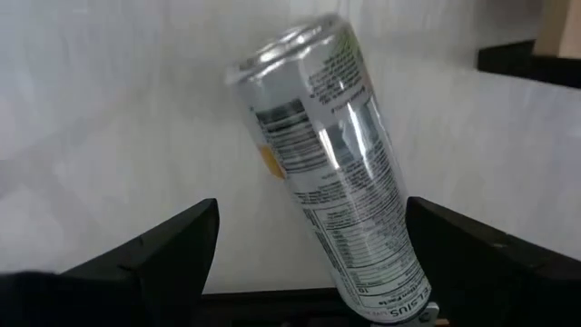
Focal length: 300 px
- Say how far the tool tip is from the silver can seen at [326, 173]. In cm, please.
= 2.2
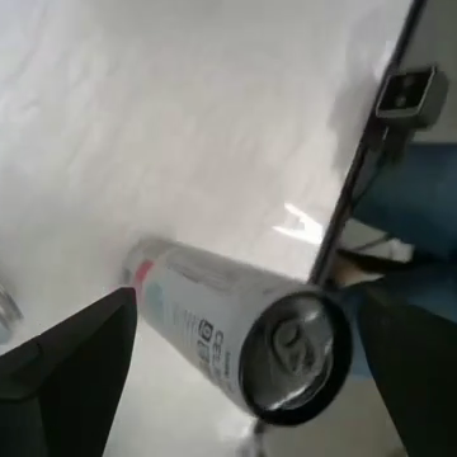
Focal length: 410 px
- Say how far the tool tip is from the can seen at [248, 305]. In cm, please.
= 4.4
